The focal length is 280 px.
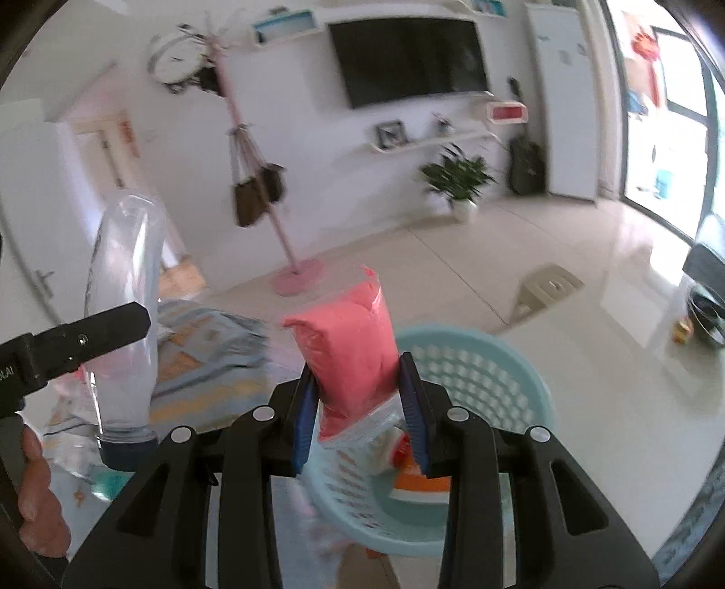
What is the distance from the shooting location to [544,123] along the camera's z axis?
157.2cm

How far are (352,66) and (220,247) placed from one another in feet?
4.63

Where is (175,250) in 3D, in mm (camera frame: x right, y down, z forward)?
(-2244, -530, 2799)

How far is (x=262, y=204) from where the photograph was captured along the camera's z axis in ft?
4.52

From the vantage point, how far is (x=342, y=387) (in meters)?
0.10

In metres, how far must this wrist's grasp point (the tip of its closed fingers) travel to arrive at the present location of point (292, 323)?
0.05

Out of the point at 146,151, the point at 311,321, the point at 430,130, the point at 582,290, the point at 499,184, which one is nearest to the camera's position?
the point at 311,321

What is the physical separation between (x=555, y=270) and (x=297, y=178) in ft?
4.79

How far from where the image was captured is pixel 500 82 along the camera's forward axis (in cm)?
144.8

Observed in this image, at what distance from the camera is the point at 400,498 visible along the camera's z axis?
0.34m

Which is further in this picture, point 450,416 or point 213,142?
point 213,142

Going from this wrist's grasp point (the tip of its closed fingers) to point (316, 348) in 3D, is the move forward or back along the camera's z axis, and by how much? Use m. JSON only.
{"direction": "back", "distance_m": 0.033}

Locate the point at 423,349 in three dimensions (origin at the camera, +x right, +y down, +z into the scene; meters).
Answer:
(0.078, 0.070, 0.346)

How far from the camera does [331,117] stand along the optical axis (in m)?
1.41

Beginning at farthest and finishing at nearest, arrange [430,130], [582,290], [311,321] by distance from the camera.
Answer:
1. [430,130]
2. [582,290]
3. [311,321]

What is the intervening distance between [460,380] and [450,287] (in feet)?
3.44

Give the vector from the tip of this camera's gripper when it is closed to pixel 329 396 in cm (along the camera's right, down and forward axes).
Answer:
(-1.3, 0.1, -3.0)

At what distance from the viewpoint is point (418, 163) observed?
170.6 cm

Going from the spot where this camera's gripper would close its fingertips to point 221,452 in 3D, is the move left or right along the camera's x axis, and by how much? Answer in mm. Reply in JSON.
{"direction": "left", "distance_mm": 40}

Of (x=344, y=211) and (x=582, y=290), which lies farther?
(x=344, y=211)

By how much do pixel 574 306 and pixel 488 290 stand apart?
2.303ft

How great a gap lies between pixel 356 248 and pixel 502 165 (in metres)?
1.34

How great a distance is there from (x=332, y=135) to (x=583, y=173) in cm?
193.3

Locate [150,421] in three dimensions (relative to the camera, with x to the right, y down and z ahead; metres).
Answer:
(-0.226, 0.136, 0.212)

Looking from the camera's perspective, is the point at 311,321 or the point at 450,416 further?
the point at 311,321

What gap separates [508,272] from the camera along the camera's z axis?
1325 mm

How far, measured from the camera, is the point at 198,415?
8.24 inches
